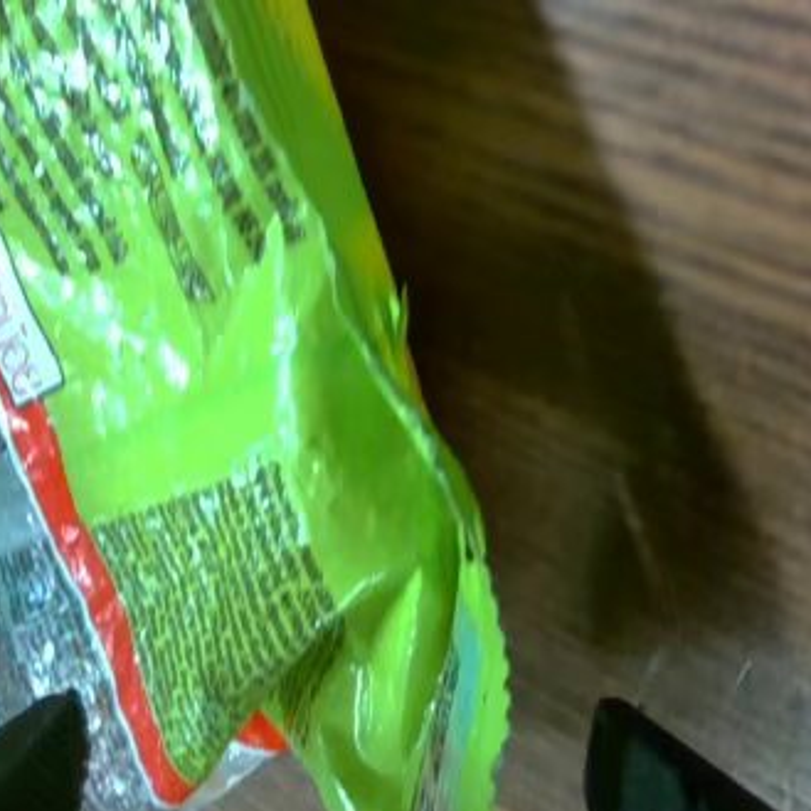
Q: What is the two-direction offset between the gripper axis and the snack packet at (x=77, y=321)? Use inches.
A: 1.2 to the left / 1.7 up
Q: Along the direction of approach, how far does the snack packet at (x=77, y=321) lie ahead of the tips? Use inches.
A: 0.9
